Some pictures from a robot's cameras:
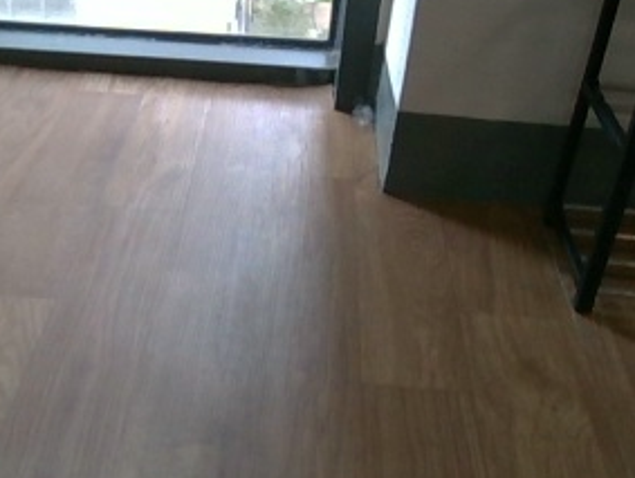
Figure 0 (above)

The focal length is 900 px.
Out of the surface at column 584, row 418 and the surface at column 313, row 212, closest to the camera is the surface at column 584, row 418.
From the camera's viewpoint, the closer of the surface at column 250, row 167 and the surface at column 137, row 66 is the surface at column 250, row 167.
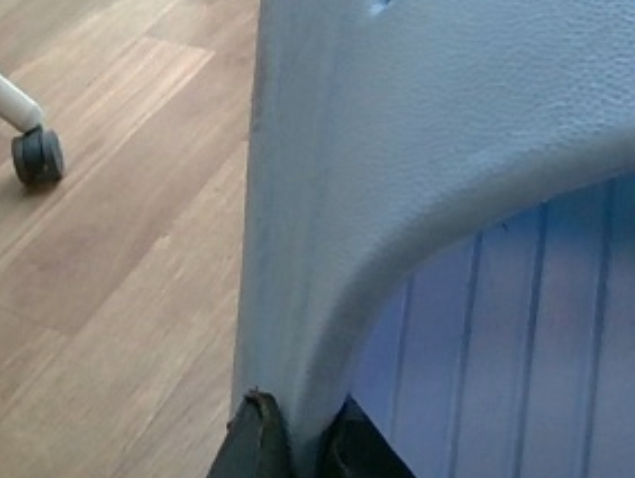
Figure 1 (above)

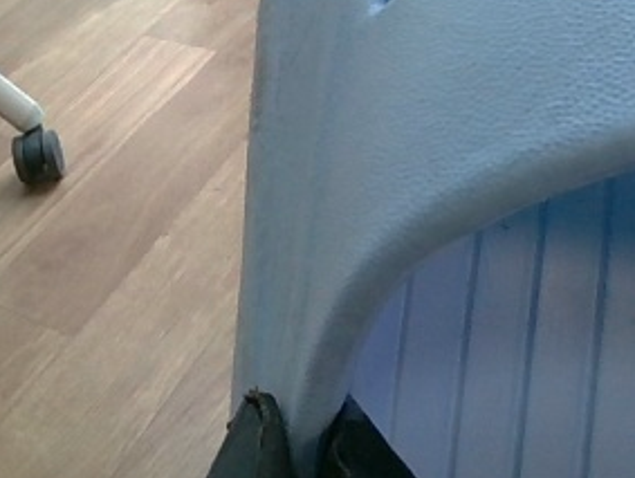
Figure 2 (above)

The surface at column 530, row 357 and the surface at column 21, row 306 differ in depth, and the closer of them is the surface at column 530, row 357.
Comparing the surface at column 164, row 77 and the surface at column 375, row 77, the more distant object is the surface at column 164, row 77.
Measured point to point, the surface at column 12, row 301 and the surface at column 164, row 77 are 14.4 in apart.
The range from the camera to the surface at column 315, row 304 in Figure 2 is 3.3 in.
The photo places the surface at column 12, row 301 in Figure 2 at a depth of 31.3 in.
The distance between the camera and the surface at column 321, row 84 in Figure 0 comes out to 56.6 in.
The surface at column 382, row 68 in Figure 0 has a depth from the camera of 52.7 in.
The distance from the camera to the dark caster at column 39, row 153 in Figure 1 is 35.0 in.
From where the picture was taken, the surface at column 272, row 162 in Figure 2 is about 4.0 in away.
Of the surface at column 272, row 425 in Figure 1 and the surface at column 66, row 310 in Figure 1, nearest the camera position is the surface at column 272, row 425 in Figure 1.
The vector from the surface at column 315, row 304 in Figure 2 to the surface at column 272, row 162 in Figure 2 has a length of 0.9 in.
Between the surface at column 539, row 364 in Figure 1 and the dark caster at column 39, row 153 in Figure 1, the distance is 31.8 in.
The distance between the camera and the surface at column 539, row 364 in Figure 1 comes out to 6.1 in.
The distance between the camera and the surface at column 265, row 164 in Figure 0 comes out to 46.7 in.
